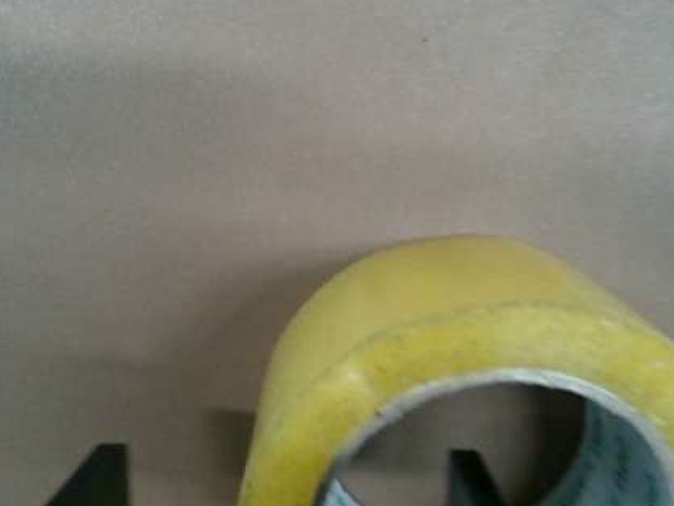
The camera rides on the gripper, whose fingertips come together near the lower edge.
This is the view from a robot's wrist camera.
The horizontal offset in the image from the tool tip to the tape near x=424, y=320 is 3 cm right.
